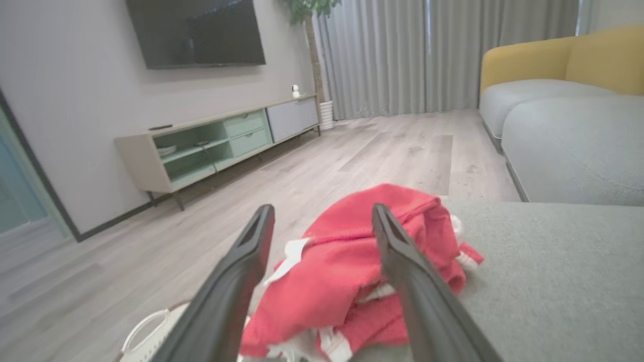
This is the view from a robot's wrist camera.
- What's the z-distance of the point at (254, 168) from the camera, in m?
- Depth: 2.16 m.
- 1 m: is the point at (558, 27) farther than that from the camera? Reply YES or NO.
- YES.
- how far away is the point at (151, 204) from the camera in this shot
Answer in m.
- The camera is 1.71 m from the point at (151, 204).
